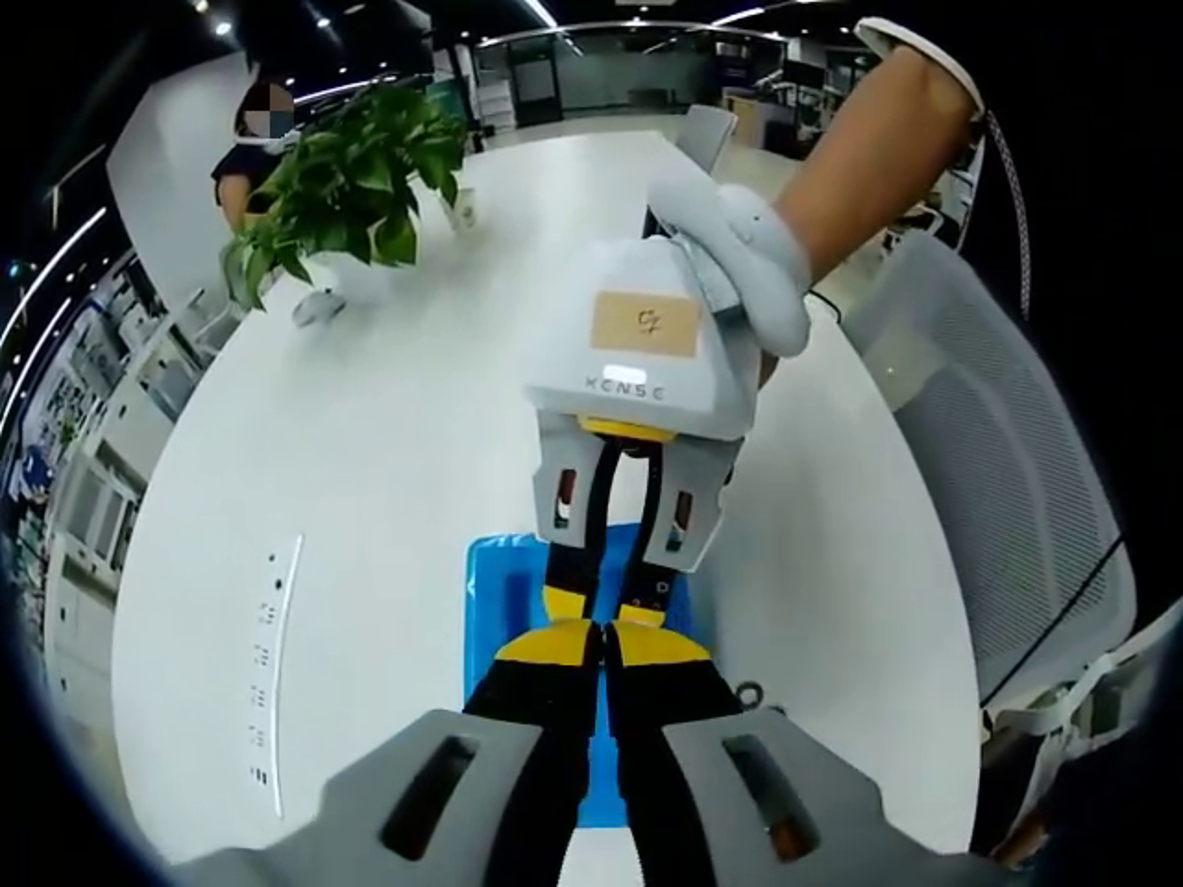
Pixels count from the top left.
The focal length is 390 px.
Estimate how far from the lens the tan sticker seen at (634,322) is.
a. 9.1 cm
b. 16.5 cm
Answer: a. 9.1 cm
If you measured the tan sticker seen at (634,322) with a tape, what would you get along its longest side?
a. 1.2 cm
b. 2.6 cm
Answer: b. 2.6 cm
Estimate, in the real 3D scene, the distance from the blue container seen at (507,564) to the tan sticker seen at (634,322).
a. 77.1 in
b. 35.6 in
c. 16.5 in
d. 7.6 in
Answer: d. 7.6 in
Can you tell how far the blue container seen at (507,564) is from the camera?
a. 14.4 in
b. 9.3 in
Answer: b. 9.3 in
